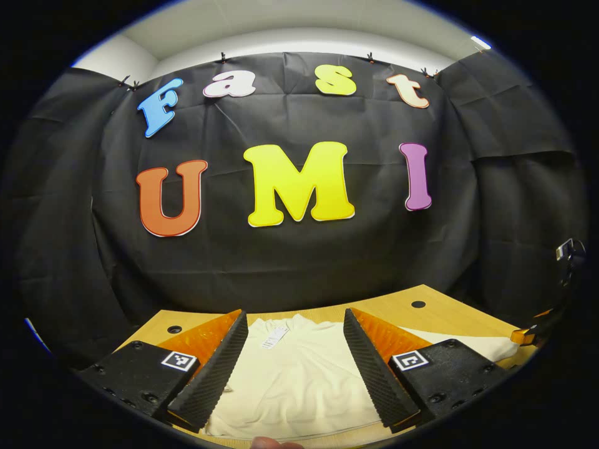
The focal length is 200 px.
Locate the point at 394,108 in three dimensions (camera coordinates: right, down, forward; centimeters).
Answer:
(35.9, -50.8, 57.7)

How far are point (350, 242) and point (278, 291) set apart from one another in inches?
11.60

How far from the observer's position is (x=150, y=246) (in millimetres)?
560

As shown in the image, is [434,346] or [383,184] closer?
[434,346]

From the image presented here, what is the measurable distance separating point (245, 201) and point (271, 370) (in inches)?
20.38

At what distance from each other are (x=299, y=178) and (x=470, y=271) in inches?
34.41

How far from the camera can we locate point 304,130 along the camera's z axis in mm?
594

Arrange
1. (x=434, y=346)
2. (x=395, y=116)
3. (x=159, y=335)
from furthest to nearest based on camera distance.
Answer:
(x=395, y=116), (x=159, y=335), (x=434, y=346)

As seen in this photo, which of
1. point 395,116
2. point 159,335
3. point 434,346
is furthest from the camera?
point 395,116

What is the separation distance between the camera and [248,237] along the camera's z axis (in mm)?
594

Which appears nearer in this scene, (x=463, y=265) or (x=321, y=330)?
(x=321, y=330)

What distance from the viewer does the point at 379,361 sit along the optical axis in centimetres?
6.7

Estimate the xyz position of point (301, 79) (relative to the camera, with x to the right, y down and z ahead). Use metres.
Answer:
(0.004, -0.648, 0.586)

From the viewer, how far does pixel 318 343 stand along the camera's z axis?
1.307 ft

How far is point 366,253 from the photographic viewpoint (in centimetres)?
63.3

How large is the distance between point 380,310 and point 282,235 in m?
0.414

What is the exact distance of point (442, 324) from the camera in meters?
0.379

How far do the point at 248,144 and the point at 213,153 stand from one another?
0.127m

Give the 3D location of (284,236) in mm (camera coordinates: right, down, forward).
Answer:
(-44, 42, 601)

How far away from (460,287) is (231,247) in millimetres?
992

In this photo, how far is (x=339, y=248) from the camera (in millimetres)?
623

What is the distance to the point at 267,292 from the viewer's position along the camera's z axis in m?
0.609

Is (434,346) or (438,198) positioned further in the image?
(438,198)
